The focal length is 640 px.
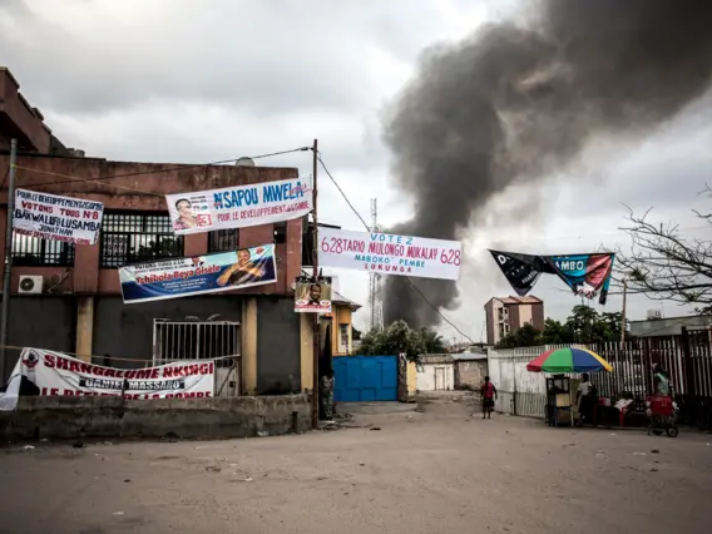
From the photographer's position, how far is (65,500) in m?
7.62

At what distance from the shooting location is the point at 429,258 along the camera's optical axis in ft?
52.1

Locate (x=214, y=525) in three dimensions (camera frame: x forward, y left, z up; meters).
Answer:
(6.46, 1.42, -2.61)

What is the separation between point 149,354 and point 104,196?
4246mm

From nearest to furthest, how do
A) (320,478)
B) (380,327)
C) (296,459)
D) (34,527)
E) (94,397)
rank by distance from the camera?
1. (34,527)
2. (320,478)
3. (296,459)
4. (94,397)
5. (380,327)

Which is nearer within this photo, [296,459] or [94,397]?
[296,459]

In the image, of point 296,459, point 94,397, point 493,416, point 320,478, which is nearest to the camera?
point 320,478

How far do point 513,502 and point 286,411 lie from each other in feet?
30.4

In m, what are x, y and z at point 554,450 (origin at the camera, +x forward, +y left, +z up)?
(11.82, -3.72, -3.44)

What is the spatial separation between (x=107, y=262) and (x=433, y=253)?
8.44 meters

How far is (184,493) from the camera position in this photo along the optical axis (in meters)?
8.12

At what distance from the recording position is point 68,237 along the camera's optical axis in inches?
583

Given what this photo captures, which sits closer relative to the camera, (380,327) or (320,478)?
(320,478)

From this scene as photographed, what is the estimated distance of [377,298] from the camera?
48035 mm

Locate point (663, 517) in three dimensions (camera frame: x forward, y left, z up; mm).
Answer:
(6535, -3202, -2603)

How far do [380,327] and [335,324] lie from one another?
6757mm

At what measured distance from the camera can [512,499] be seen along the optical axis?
7479 millimetres

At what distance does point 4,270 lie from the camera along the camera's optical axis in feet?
52.1

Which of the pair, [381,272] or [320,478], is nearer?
[320,478]

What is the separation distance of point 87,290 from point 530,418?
13.5m

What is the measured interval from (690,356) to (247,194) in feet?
37.4

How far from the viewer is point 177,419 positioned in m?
14.9

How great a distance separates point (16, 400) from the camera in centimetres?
1389
